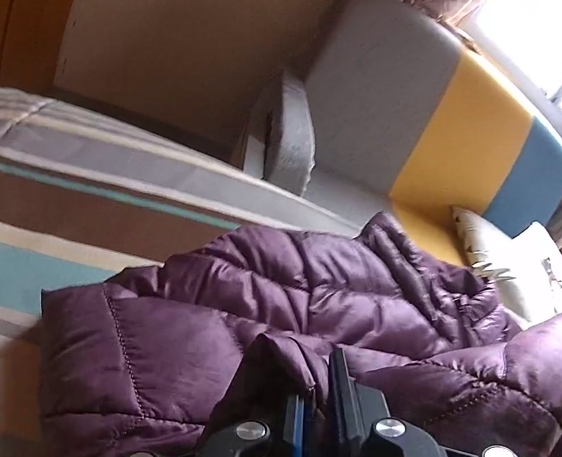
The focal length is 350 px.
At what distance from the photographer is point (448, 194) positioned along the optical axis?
103.8 centimetres

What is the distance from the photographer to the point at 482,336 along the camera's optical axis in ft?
0.893

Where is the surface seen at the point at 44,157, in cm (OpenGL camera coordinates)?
(-19.3, 6.4, -23.6)

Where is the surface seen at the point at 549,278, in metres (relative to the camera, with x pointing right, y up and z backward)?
(0.735, -0.115, -0.756)

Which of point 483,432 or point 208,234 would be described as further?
point 208,234

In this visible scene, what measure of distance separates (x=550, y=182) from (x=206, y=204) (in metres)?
1.350

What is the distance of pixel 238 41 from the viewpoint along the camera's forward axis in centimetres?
108.5

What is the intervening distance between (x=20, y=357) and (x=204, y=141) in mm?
1232

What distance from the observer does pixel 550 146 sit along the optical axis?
993mm

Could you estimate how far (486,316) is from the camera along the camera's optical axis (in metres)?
0.297

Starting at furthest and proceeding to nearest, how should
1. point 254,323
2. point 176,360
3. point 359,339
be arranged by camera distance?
1. point 359,339
2. point 254,323
3. point 176,360

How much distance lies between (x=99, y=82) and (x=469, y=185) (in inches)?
54.57

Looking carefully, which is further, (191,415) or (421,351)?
(421,351)

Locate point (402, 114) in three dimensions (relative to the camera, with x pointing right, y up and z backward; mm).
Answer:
(334, 329, -918)

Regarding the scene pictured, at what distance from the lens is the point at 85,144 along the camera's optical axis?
26.7cm

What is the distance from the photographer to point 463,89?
2.928ft

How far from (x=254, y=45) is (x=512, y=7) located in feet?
3.362

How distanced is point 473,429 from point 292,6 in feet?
4.028

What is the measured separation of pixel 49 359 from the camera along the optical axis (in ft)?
0.363

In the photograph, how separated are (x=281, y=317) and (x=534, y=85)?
157.4 cm

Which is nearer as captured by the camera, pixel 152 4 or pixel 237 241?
pixel 237 241

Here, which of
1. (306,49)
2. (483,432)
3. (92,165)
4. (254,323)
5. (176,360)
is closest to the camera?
(483,432)

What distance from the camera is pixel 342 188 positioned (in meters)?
0.911
